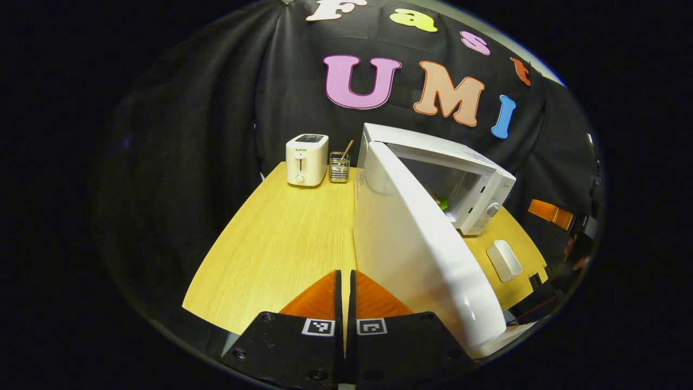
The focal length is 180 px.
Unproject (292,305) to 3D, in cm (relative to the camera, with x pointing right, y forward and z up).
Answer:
(-3.4, 8.5, -7.6)

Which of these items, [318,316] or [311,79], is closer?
[318,316]

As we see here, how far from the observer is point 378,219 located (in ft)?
0.71

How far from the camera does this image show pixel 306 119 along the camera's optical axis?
679 millimetres

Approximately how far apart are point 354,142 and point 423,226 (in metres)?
0.69

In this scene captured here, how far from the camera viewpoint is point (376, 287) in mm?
109

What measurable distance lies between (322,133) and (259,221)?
52.1 cm

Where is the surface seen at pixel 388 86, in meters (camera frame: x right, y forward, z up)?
(0.166, 0.545, 0.511)

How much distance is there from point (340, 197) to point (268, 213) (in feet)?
0.77

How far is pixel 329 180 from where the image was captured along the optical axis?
645 millimetres

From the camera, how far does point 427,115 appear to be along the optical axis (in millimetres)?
593

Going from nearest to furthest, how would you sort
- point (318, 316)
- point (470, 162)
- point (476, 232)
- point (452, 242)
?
point (318, 316) → point (452, 242) → point (470, 162) → point (476, 232)

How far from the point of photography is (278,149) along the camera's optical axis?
2.397 feet

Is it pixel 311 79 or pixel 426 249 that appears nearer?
pixel 426 249

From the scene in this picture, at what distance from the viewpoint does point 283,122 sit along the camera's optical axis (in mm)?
667

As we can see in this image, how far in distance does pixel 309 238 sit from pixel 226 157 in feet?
1.63

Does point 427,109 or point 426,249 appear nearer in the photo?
point 426,249

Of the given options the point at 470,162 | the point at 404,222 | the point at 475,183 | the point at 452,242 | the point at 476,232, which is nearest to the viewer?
the point at 452,242

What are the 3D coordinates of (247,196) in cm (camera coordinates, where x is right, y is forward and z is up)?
(-47.6, 73.2, 0.7)

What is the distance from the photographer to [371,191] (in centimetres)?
26.3

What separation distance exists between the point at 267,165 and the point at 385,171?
2.397 feet

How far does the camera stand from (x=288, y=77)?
1.797ft

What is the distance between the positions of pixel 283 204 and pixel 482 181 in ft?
1.80
